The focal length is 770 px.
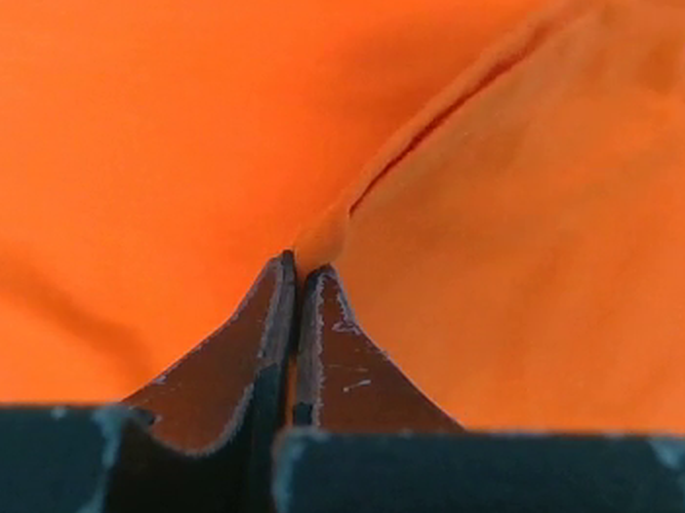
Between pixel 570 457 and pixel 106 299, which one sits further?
pixel 106 299

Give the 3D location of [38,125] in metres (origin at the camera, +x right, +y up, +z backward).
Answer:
(-0.101, 0.044, -0.250)

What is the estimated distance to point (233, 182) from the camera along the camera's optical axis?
10.40 inches

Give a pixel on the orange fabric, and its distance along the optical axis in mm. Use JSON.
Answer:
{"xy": [324, 227], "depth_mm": 258}

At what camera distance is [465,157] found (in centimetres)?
26.2

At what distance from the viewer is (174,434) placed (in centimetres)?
7.2

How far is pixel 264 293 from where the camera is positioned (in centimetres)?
12.4

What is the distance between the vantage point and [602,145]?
0.887 feet

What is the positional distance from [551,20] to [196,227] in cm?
14.2

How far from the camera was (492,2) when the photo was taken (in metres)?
0.260

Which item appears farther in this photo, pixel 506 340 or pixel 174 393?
pixel 506 340

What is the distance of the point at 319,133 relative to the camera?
26.3 cm

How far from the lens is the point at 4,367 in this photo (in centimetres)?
26.5

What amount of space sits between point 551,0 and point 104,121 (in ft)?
0.520

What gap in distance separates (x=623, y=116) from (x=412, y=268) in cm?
9.2

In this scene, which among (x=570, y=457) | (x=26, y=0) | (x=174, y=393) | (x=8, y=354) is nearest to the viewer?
(x=570, y=457)

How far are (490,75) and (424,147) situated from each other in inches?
1.33

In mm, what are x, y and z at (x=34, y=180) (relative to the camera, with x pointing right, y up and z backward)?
(-103, 26, -254)
